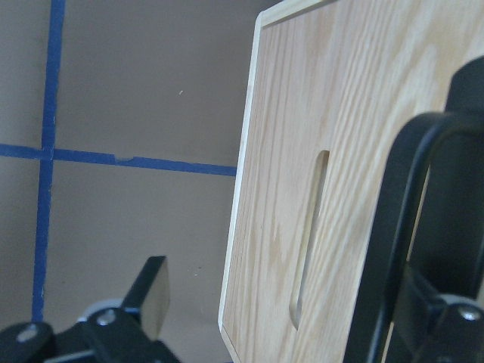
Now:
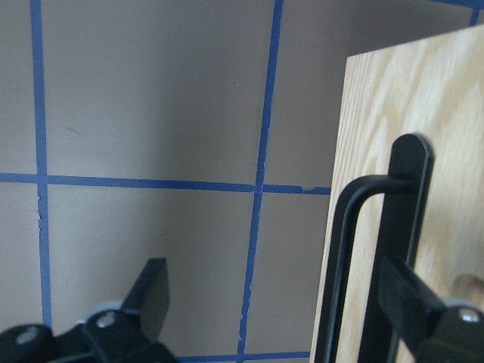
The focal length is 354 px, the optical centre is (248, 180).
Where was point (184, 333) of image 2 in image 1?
out of view
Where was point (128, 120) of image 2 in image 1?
out of view
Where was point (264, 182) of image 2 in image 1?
[55, 146]
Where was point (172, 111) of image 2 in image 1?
out of view
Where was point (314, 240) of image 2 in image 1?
[135, 229]
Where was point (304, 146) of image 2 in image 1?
[115, 99]
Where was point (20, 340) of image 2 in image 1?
on the gripper
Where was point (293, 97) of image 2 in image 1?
[94, 28]
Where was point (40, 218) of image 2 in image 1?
out of view
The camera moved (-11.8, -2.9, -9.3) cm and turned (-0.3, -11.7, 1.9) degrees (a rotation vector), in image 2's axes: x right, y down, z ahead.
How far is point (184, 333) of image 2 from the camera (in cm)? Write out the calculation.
Same point in image 1: out of view, so can't triangulate
Estimated depth ≈ 44.7 cm
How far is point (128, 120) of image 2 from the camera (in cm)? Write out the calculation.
Same point in image 1: out of view, so can't triangulate
Estimated depth ≈ 37.6 cm
